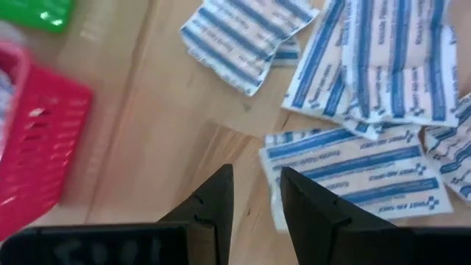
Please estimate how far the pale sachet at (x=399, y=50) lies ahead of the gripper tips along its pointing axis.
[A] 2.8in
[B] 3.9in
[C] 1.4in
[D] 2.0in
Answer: [C]
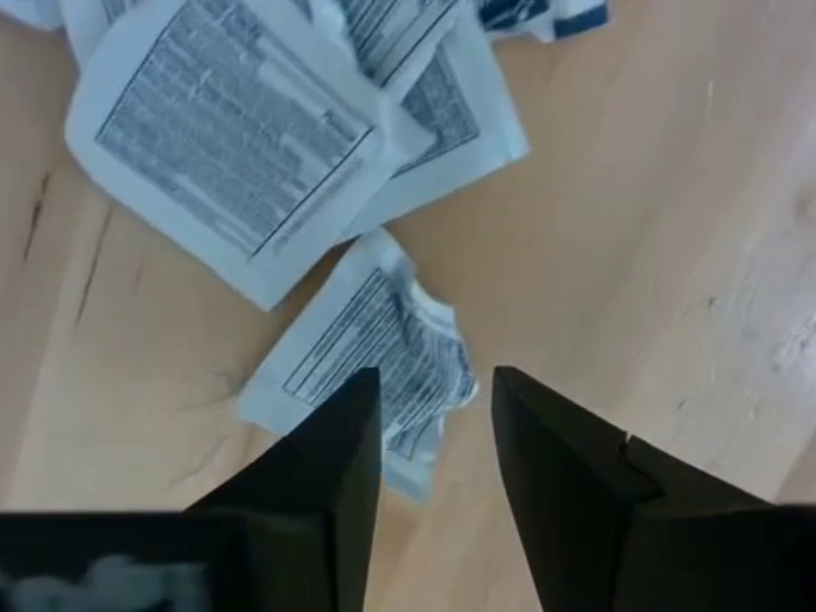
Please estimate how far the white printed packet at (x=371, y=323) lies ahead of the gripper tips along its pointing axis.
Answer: 0.4in
